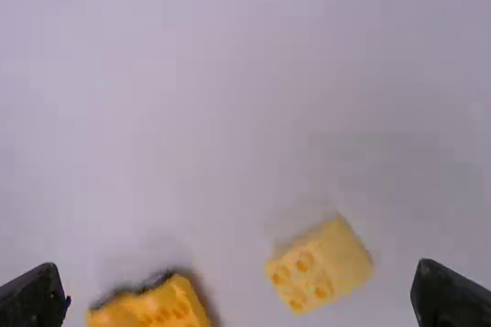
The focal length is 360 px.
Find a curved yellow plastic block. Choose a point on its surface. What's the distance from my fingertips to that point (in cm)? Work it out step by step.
Where the fingertips would meet: pixel (238, 283), depth ≈ 9.5 cm
Curved yellow plastic block: pixel (319, 270), depth ≈ 18.2 cm
Forward = object depth − fingertip depth = 18.2 − 9.5 = 8.7 cm
Right of the fingertips ≈ 4.2 cm
Down from the fingertips ≈ 2.6 cm
Straight-line distance = √(forward² + right² + down²) = √(8.7² + 4.2² + 2.6²) = 10.0 cm
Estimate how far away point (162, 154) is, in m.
0.232
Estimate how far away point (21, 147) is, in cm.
28.5
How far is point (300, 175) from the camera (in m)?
0.198
